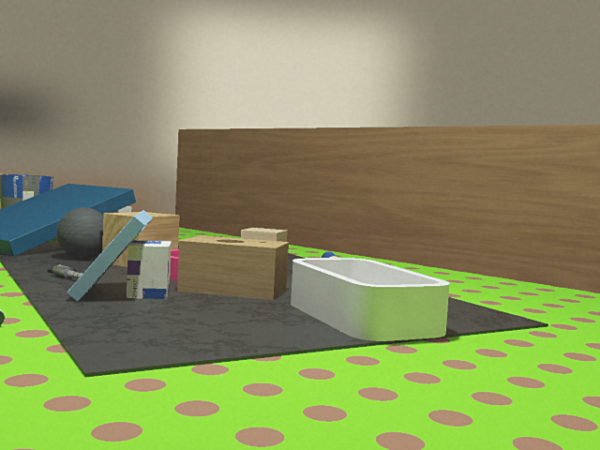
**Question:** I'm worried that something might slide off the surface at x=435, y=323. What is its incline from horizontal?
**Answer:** 90 degrees

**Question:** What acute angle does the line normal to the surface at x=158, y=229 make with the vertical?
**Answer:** 90 degrees

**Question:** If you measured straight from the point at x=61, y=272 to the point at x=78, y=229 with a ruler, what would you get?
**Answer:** 5.1 inches

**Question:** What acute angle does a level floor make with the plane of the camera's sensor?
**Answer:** 85 degrees

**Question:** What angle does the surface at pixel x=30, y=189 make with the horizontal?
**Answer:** 86 degrees

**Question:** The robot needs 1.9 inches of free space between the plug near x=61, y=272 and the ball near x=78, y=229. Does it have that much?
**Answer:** yes

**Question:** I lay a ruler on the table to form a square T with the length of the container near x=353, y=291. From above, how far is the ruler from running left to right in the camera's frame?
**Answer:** 24 degrees

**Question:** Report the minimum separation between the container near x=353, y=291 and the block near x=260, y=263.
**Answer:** 0.8 inches

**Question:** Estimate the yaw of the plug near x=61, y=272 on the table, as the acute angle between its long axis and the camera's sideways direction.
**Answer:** 40 degrees

